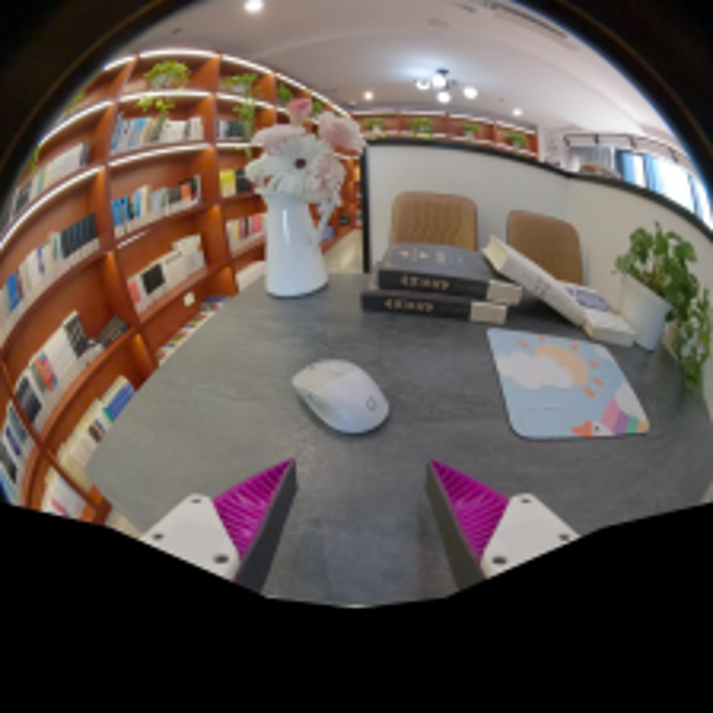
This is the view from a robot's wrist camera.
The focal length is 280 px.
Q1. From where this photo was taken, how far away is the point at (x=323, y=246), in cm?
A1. 334.9 centimeters

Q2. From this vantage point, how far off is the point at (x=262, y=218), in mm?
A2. 2072 millimeters

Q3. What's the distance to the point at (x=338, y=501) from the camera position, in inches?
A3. 7.8 inches

